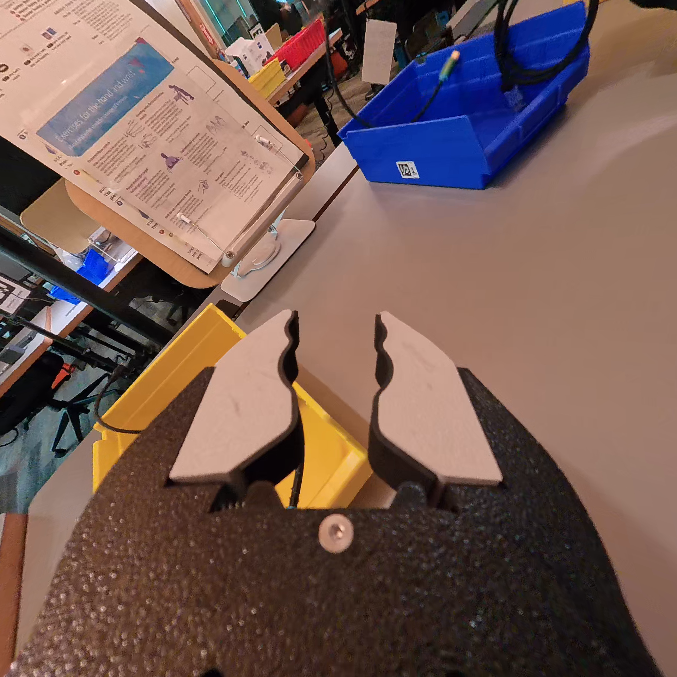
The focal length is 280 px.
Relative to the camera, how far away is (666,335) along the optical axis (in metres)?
0.212

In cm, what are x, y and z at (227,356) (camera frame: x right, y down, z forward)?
(-3.8, 0.6, 9.6)

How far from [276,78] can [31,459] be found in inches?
136.68

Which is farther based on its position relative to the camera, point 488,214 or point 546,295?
point 488,214

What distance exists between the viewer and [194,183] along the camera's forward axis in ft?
1.454

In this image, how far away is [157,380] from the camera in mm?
382

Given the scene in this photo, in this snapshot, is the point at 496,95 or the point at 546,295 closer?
the point at 546,295

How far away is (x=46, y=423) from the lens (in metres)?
2.650

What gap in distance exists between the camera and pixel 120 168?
40.6 centimetres

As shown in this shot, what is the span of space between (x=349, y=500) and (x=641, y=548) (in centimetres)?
18.2

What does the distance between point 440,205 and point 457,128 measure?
4.01 inches

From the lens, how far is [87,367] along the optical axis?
274.0cm

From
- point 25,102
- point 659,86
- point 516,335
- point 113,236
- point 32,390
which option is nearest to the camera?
point 516,335

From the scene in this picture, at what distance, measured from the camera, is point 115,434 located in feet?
1.187

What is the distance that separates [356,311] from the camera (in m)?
0.391

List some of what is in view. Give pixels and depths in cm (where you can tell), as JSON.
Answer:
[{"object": "yellow bin", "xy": [183, 370], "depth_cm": 39.6}, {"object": "grey table", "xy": [476, 293], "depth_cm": 31.3}, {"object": "thin black cable", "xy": [297, 483]}, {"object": "blue bin", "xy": [439, 153], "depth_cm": 39.3}]

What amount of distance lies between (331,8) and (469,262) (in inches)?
211.07

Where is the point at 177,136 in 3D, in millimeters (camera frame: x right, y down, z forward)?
(-248, -309, 436)
